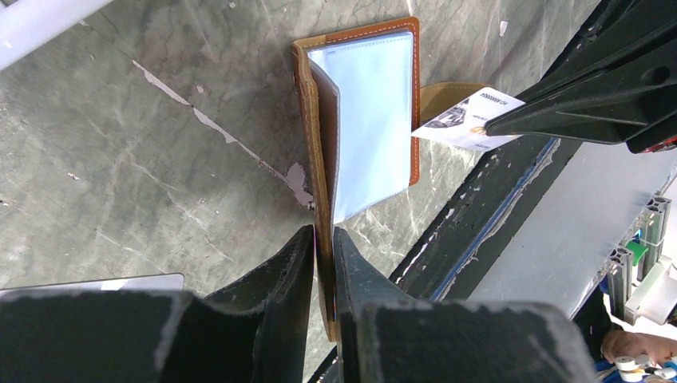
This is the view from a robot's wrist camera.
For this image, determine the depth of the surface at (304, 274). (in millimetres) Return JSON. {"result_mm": 114}
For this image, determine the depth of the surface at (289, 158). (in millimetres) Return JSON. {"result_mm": 181}
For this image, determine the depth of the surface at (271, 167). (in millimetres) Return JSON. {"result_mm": 178}
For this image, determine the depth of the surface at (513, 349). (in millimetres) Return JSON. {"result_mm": 31}
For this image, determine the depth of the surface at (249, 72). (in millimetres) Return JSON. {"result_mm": 153}
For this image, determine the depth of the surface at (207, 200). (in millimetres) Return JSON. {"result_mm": 166}
